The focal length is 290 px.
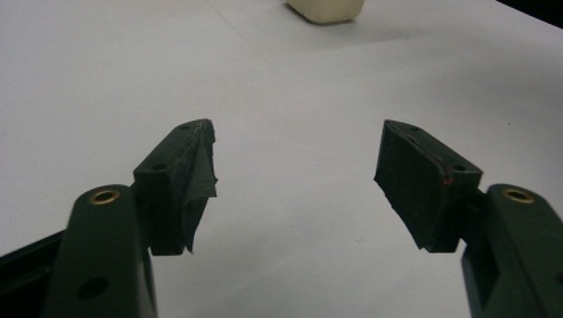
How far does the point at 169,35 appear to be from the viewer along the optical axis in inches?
10.69

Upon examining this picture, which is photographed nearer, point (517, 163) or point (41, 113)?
point (41, 113)

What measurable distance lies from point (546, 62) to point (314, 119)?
359 mm

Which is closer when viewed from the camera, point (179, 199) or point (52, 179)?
point (179, 199)

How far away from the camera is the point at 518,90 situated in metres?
0.305

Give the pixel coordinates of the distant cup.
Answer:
[325, 7]

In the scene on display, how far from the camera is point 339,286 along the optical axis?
0.459 feet

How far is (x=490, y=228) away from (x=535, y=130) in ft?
0.873

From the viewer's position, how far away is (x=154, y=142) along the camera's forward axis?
0.182 metres

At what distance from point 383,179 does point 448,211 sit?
3.1cm

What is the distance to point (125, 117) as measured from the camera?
0.631 ft

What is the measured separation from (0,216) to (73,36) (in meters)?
0.179

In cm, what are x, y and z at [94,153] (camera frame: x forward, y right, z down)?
(17.0, -11.1, -0.4)

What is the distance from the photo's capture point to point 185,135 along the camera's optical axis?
9.3 cm

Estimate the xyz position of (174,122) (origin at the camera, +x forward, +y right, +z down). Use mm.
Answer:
(196, -73, -25)

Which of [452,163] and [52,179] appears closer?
[452,163]

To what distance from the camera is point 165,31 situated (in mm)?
275

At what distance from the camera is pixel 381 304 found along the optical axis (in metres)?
0.137
